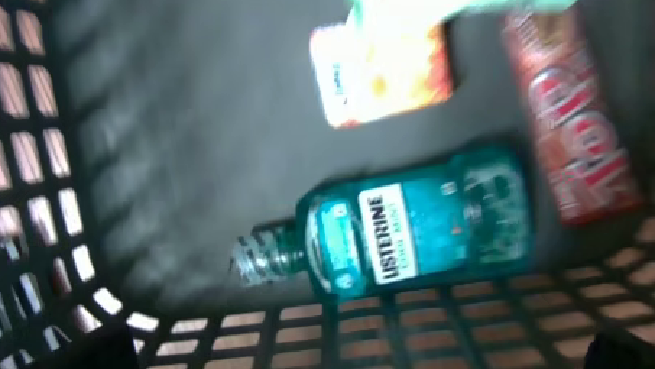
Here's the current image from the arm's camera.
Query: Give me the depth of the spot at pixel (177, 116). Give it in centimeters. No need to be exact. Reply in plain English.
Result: 30 centimetres from the camera.
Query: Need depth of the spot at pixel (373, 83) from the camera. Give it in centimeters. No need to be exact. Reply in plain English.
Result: 27 centimetres.
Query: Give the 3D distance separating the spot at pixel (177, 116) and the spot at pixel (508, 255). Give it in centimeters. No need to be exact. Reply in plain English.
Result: 22 centimetres
